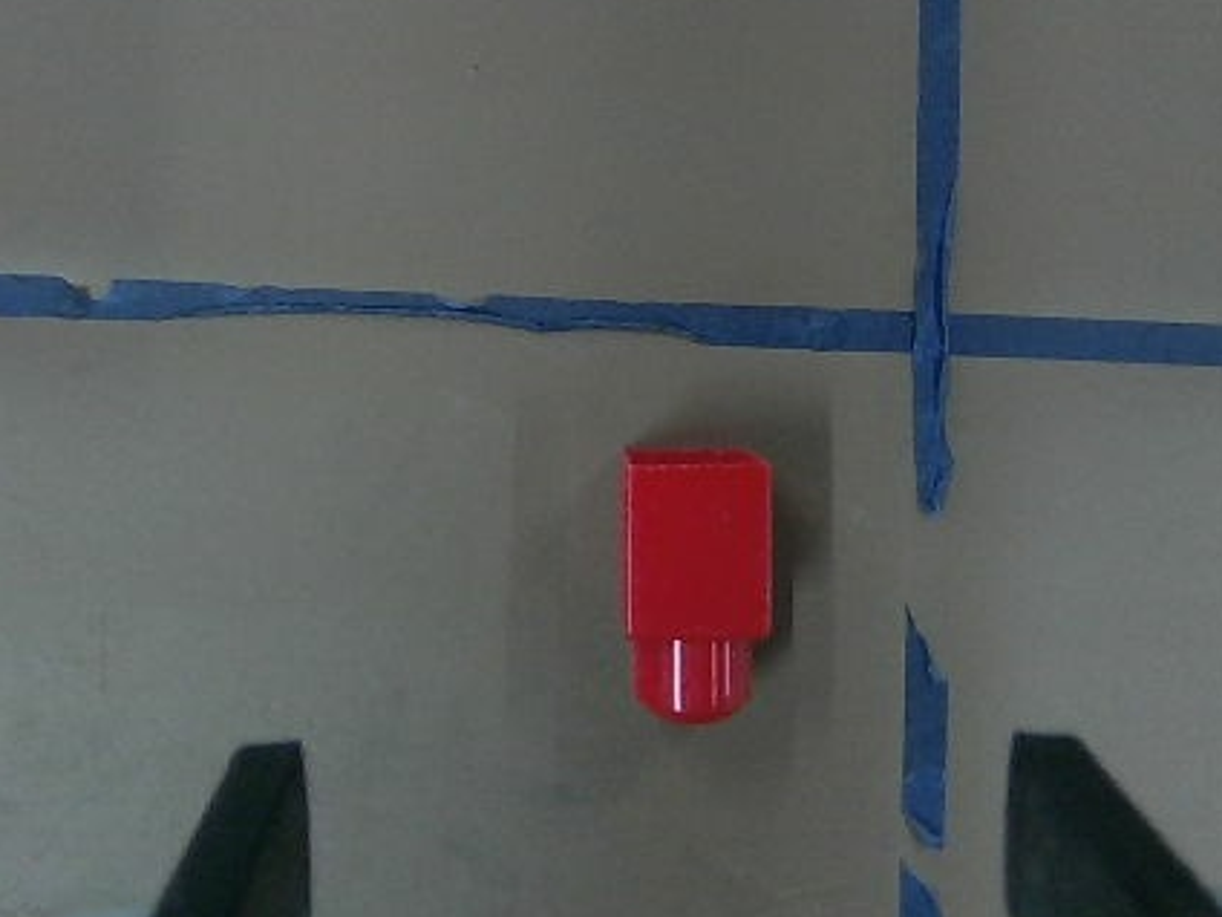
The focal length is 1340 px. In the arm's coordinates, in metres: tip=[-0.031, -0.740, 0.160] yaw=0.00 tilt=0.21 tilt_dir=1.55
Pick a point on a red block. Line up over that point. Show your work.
Red block: pixel (698, 506)
Spot straight below the gripper: (606, 616)
Gap right in the picture ~ 0.019 m
Gap up in the picture ~ 0.027 m
Picture right, in the arm's axes = (cos(yaw), sin(yaw)) = (cos(0.00), sin(0.00)) = (1.000, 0.000)
Picture up, in the arm's axes = (-sin(yaw), cos(yaw)) = (0.000, 1.000)
Move = gap right * picture right + gap up * picture up = 0.019 * (1.000, 0.000) + 0.027 * (0.000, 1.000) = (0.019, 0.027) m
New position = tip + move = (-0.031, -0.740) + (0.019, 0.027) = (-0.012, -0.713) m
Distance to move = sqrt(0.019**2 + 0.027**2) = 0.033 m
Lined up already (within 0.02 m)? 0.033 >= 0.02, so no
